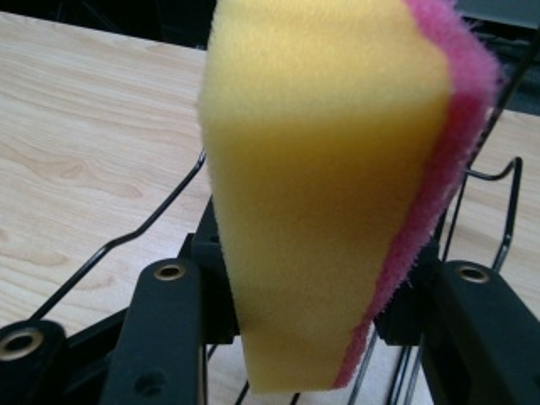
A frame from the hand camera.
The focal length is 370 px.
the yellow sponge seen at [326, 178]-to-spot at [282, 316] depth gap - 2.6 centimeters
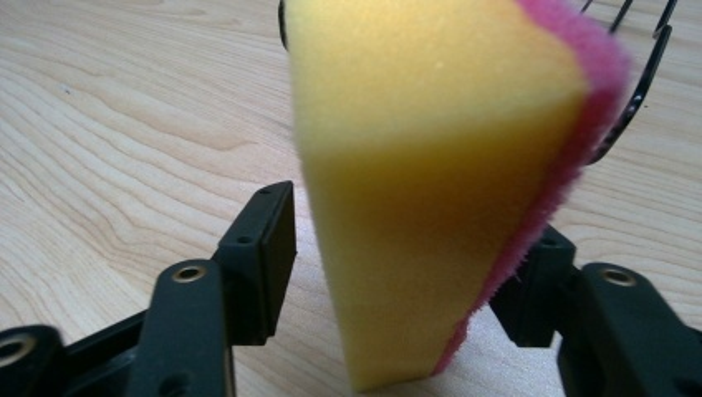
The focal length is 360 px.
the spot at [629, 146]-to-spot at [91, 52] depth gap - 8.9 centimeters
